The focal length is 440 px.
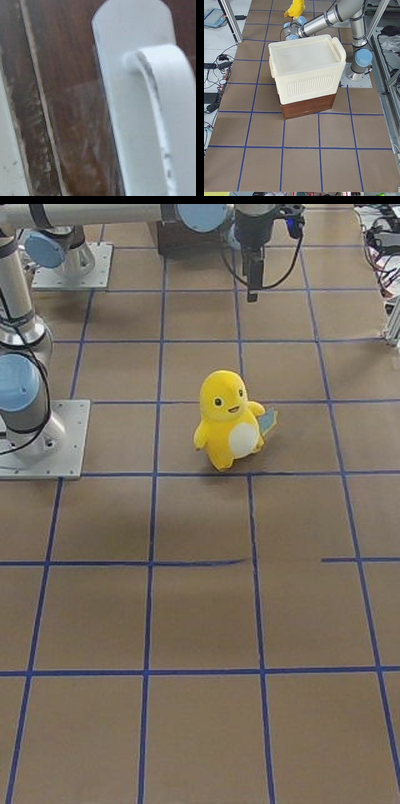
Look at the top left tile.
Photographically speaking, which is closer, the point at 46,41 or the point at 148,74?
the point at 148,74

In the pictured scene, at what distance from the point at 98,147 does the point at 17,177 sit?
39mm

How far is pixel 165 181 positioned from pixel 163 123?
0.035 m

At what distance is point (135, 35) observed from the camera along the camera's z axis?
6.45 inches

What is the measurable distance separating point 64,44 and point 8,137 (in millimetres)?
49

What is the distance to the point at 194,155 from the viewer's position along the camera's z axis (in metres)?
0.135

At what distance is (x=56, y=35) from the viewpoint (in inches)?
8.19

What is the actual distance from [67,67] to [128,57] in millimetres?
55

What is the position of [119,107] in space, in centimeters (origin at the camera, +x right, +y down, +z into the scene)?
(0.8, 0.3, 16.2)

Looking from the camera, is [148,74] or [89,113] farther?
[89,113]

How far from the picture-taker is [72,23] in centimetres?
20.9

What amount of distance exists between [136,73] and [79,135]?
0.193 feet

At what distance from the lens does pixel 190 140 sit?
0.443 feet

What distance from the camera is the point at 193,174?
135mm

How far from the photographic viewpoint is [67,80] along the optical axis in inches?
8.21

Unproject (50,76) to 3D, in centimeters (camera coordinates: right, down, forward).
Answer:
(-2.1, -0.9, 20.8)

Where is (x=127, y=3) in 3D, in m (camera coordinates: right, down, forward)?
(0.011, -0.034, 0.165)

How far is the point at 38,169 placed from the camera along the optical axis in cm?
20.7

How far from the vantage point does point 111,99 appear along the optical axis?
6.37 inches

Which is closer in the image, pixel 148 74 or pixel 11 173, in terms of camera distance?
pixel 148 74
